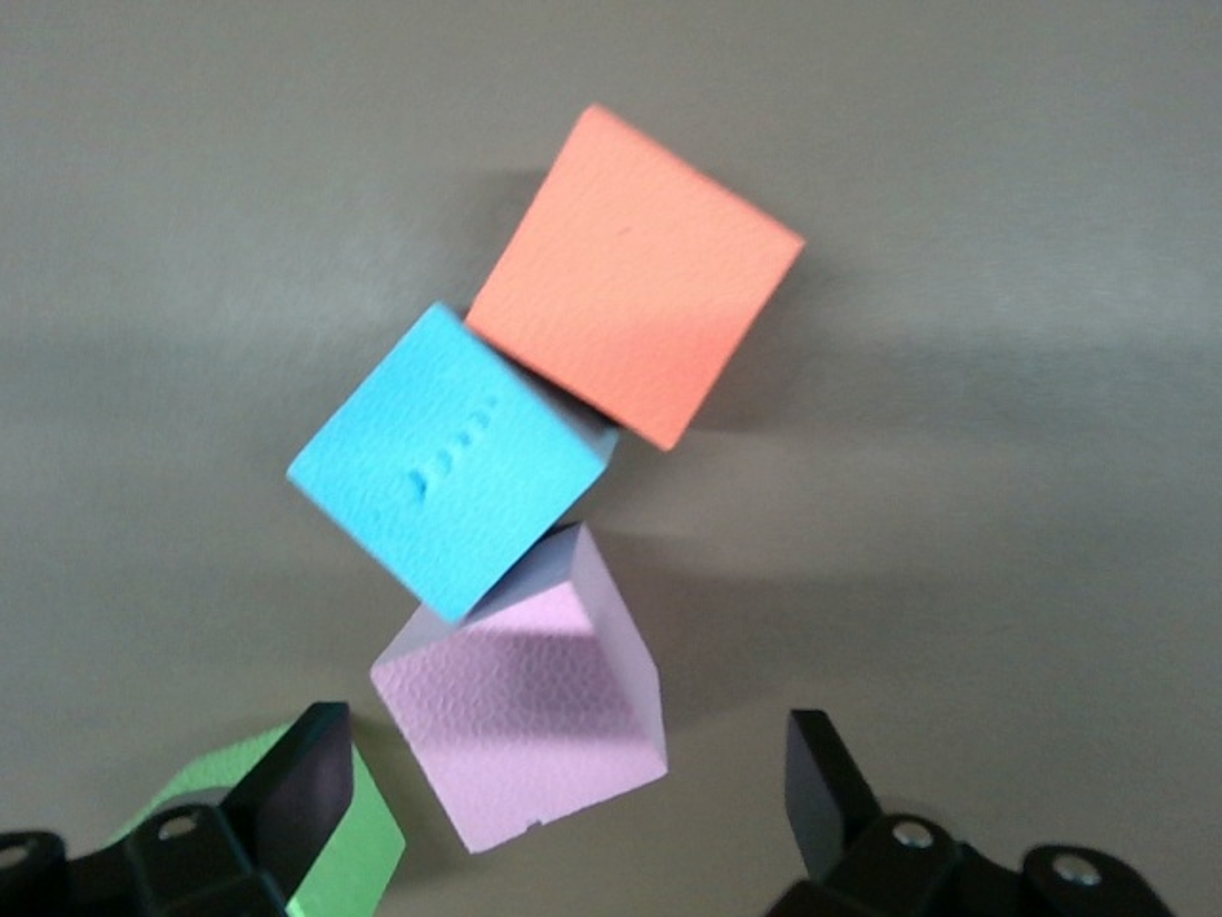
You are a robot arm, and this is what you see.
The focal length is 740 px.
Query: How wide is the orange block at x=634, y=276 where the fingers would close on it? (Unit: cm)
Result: Looks like 5.9cm.
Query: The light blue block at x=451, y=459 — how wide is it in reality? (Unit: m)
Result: Close to 0.058m.
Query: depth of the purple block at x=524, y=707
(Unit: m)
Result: I'd say 0.195m.
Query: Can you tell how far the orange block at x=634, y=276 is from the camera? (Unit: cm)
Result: 17.7cm or so.
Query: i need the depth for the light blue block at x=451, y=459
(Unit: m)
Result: That's 0.187m.
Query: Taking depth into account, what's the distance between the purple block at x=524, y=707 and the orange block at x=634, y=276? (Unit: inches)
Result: Roughly 4.5in in a straight line.
